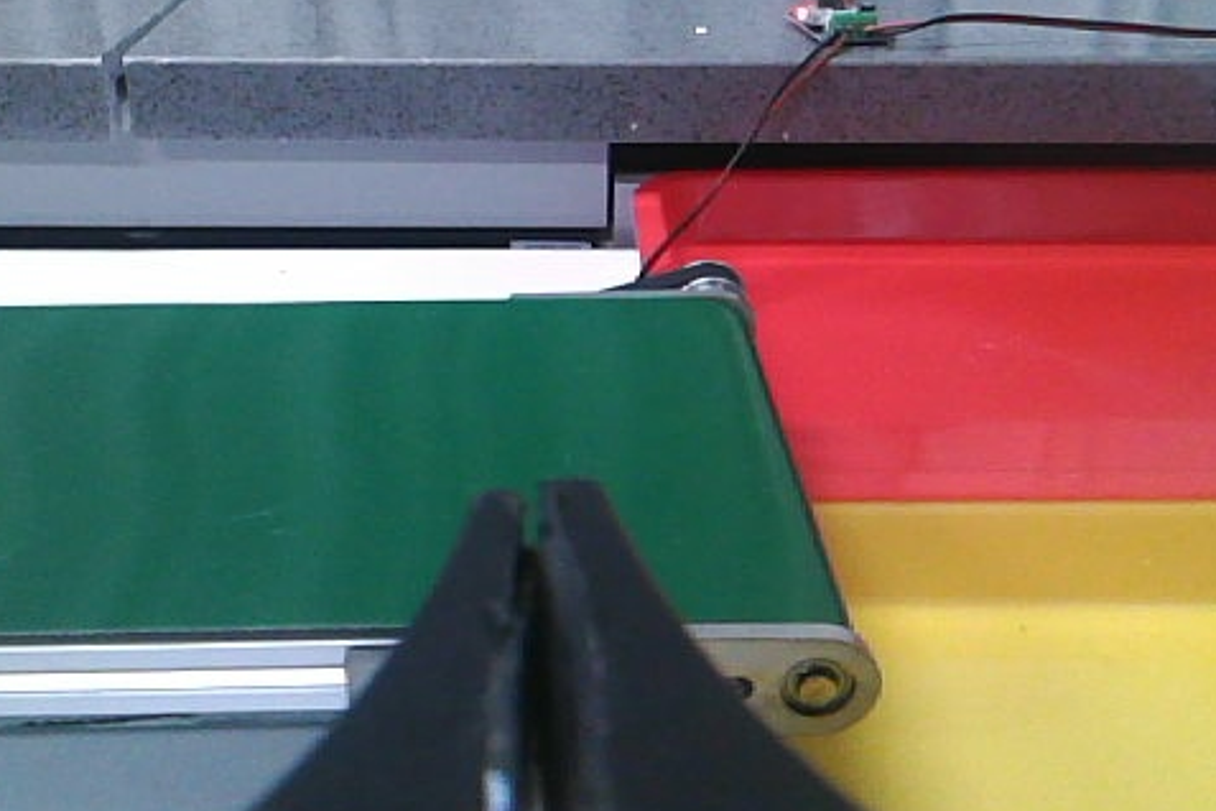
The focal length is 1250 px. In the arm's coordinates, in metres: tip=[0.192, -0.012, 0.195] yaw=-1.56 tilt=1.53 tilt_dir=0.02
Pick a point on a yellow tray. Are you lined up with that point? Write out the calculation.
Yellow tray: at (1117, 702)
Going straight down, the gripper lands: below the image
Gap right in the image ≈ 0.142 m
Gap up in the image ≈ 0.168 m
Image right, in the arm's axes = (cos(yaw), sin(yaw)) = (cos(-1.56), sin(-1.56)) = (0.011, -1.000)
Image up, in the arm's axes = (-sin(yaw), cos(yaw)) = (1.000, 0.011)
Move = gap right · image right + gap up · image up = 0.142 · (0.011, -1.000) + 0.168 · (1.000, 0.011) = (0.170, -0.140) m
New position = tip + move = (0.192, -0.012) + (0.170, -0.140) = (0.362, -0.152) m
Distance to move = √(0.170² + (-0.140)²) = 0.220 m
Lined up (within 0.02 m)? 0.220 ≥ 0.02, so no
